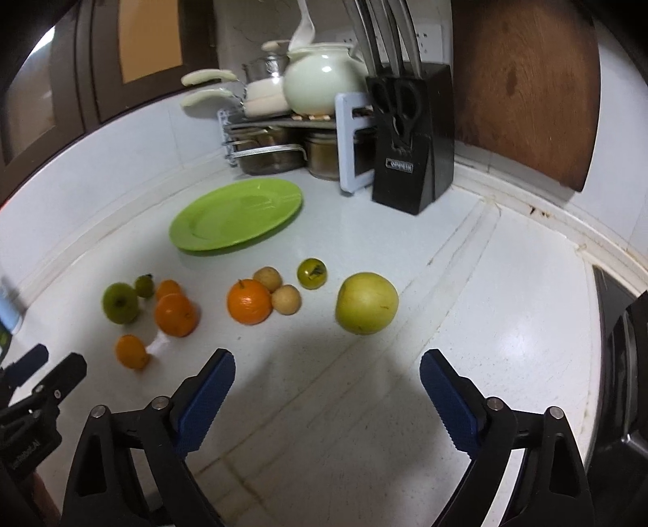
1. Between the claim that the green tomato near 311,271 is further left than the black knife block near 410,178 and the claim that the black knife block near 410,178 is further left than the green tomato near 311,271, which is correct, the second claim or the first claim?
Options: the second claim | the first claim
the first claim
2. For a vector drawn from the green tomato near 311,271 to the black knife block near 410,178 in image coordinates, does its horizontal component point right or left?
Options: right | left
right
